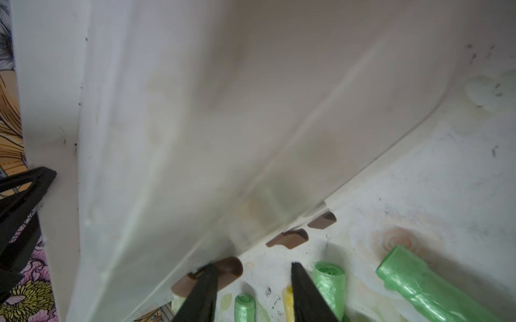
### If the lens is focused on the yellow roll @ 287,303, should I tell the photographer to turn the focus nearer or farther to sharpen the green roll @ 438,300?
nearer

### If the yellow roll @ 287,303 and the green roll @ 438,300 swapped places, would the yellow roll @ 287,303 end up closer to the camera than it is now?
yes

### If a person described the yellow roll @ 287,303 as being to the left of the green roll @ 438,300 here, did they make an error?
no

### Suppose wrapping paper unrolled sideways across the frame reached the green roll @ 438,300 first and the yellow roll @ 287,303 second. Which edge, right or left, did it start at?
right

